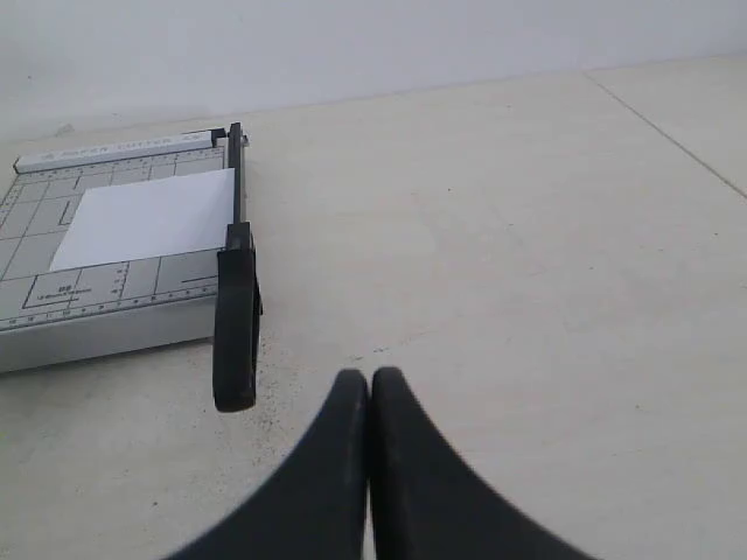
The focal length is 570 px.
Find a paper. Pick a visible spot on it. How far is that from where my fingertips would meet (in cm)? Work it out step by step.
Where the fingertips would meet: at (368, 408), depth ≈ 12.0 cm
Paper: at (175, 215), depth ≈ 42.3 cm
Forward = object depth - fingertip depth = 42.3 - 12.0 = 30.3 cm
Right of the fingertips ≈ -14.2 cm
Down from the fingertips ≈ -6.2 cm
Straight-line distance = √(forward² + right² + down²) = √(30.3² + (-14.2)² + (-6.2)²) = 34.0 cm
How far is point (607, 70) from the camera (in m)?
0.68
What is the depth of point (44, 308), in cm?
34.9
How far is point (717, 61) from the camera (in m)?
0.69
